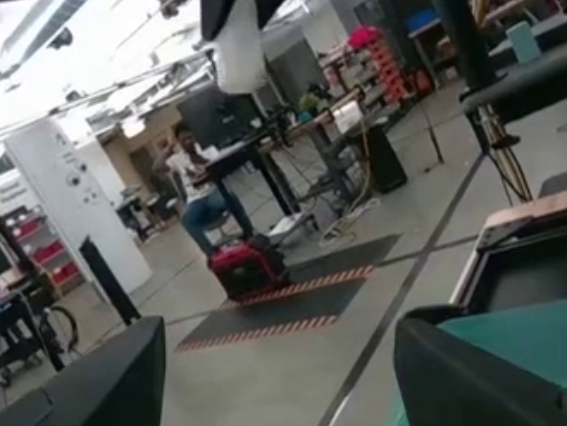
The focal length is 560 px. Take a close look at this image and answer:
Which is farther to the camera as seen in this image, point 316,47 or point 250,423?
point 316,47

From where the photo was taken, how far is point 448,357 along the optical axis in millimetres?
87

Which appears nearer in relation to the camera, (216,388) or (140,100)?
(216,388)

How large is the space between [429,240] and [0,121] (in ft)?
11.509

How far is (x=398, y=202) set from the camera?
13.192 feet

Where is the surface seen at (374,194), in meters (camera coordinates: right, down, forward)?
(0.697, -0.141, 4.453)

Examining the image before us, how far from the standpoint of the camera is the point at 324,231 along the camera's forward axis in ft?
14.028

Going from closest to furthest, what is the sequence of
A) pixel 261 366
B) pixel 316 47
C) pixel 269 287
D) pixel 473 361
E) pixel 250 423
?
pixel 473 361 → pixel 250 423 → pixel 261 366 → pixel 269 287 → pixel 316 47

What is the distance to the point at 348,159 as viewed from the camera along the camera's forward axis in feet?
14.878

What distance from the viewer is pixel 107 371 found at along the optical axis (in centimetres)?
7.6

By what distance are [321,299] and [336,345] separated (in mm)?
632

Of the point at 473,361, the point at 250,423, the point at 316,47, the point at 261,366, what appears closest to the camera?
the point at 473,361

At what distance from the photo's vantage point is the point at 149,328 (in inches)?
3.78

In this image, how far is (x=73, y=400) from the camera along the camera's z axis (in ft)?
0.219

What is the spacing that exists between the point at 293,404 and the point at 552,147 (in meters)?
2.354

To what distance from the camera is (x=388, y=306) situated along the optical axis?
2.634 meters

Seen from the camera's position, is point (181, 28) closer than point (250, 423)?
No

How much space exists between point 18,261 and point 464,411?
10.702 ft

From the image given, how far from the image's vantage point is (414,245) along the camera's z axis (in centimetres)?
317.3

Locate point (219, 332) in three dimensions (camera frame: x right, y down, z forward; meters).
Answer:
(-0.411, 0.756, 3.489)

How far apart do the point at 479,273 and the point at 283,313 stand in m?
2.649

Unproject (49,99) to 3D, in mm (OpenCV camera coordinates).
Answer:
(-2001, -968, 4633)

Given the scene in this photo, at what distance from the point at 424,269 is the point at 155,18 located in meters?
3.406
